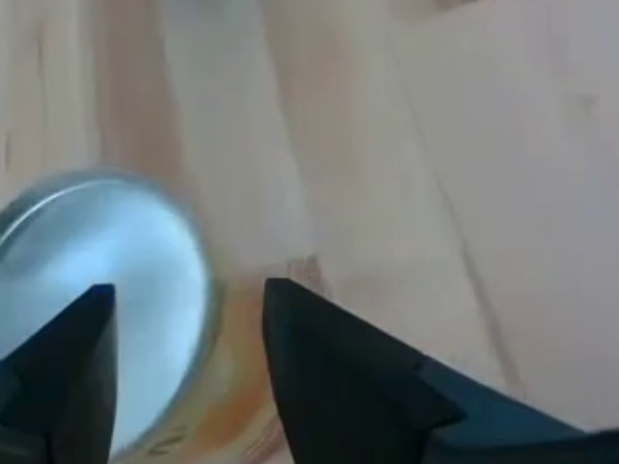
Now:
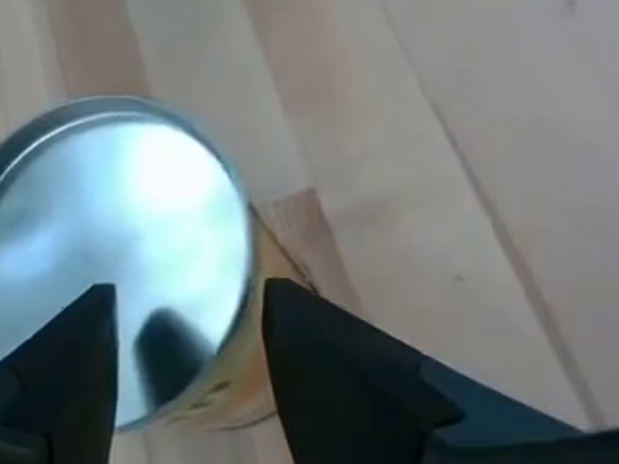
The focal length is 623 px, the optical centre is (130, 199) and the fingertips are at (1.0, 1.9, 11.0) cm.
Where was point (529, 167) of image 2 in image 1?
[527, 262]
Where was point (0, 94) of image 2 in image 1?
[43, 137]
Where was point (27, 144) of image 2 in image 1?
[38, 201]
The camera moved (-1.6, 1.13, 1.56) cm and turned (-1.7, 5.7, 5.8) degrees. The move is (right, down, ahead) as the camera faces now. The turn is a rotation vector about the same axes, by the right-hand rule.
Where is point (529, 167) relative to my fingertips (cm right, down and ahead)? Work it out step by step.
In image 1: (527, 262)
Lens distortion: small
Corrected for the turn = (527, 262) rotated by (1.7, -5.7, -5.8) degrees = (447, 205)
Shift in x = 447 - 529 = -82 px
Pixels from centre = 447 - 130 = 317 px
Depth = (focal length · move right - pixels from centre · move ahead) / shift = (623 · (-1.6) - 317 · 1.56) / (-82) = (-996.8 - 494.52) / (-82) = -1491.32 / (-82) = 18.2 cm
Right of the camera = (x - centre x) · depth / focal length = (529 - 130) · 18.2 / 623 = 11.7 cm
Down from the camera = (y - centre y) · depth / focal length = (167 - 199) · 18.2 / 623 = -0.9 cm
From the fingertips = (right, down, depth) - fingertips = (11.7, -0.9, 18.2) - (1.0, 1.9, 11.0) = (10.7, -2.8, 7.2) cm
Would closing now pinch that exact spot? no
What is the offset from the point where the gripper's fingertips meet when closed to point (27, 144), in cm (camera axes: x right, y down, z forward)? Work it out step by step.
In image 1: (38, 201)
Lens distortion: small
Corrected for the turn = (38, 201) rotated by (1.7, -5.7, -5.8) degrees = (-27, 195)
Shift in x = -27 - 27 = -54 px
Pixels from centre = -27 - 130 = -157 px
Depth = (focal length · move right - pixels from centre · move ahead) / shift = (623 · (-1.6) - (-157) · 1.56) / (-54) = (-996.8 - (-244.92)) / (-54) = -751.88 / (-54) = 13.9 cm
Right of the camera = (x - centre x) · depth / focal length = (27 - 130) · 13.9 / 623 = -2.3 cm
Down from the camera = (y - centre y) · depth / focal length = (144 - 199) · 13.9 / 623 = -1.2 cm
From the fingertips = (right, down, depth) - fingertips = (-2.3, -1.2, 13.9) - (1.0, 1.9, 11.0) = (-3.3, -3.1, 2.9) cm
Would closing now pinch that exact spot? no
